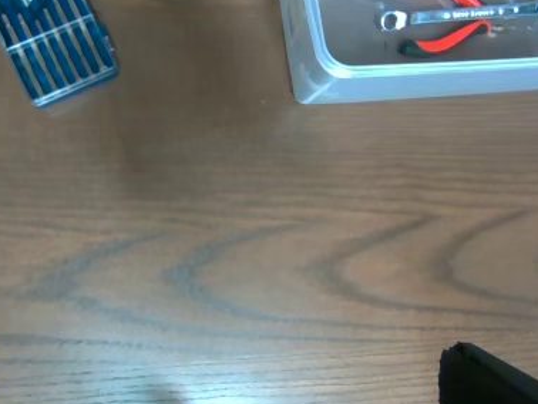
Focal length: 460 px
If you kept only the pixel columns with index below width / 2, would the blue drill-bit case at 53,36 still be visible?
yes

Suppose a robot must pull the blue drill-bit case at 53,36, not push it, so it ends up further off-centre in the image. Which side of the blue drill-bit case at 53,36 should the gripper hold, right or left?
left

